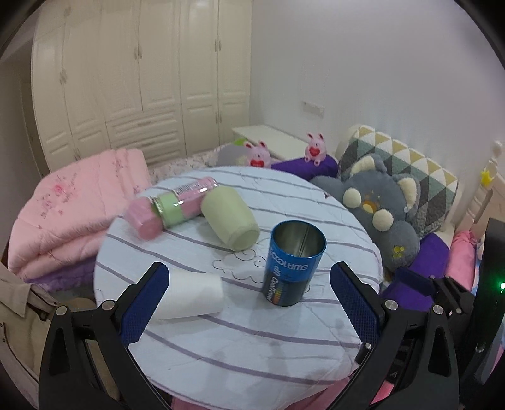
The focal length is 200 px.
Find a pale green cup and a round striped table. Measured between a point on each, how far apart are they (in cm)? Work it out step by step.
Pale green cup: at (230, 218), depth ~ 31.2 cm
Round striped table: at (252, 341), depth ~ 20.5 cm
Offset across the image ~ 15.6 cm
Depth offset = 31.2 - 20.5 = 10.7 cm
Straight-line distance = sqrt(offset across the image**2 + depth offset**2) = sqrt(15.6**2 + 10.7**2) = 18.9 cm
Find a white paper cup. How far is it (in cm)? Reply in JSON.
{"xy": [189, 295], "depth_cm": 20.4}
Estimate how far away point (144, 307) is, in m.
0.077
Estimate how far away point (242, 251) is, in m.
0.329
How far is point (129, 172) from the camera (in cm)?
100.9
